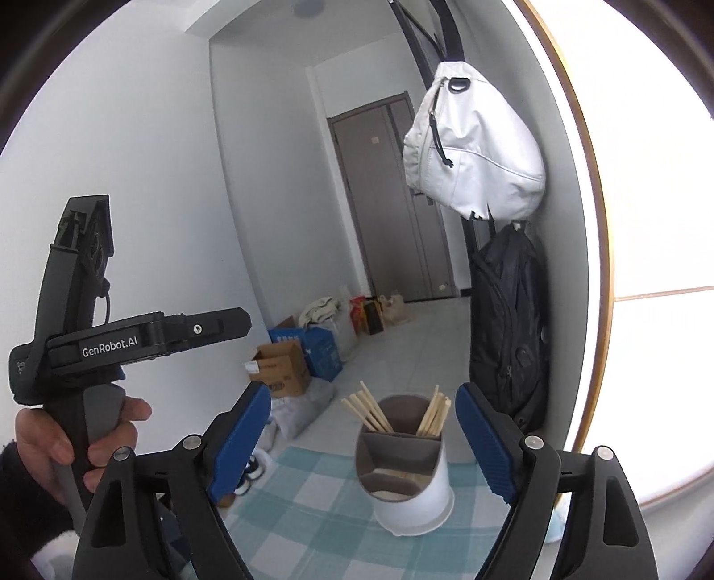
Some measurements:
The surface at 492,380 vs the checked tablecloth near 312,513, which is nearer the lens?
The checked tablecloth near 312,513.
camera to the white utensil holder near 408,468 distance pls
305 mm.
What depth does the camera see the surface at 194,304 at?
1069 mm.
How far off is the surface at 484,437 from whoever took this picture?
83 mm.
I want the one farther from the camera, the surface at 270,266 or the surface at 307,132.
The surface at 307,132.
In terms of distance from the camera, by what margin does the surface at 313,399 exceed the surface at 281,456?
766 mm.
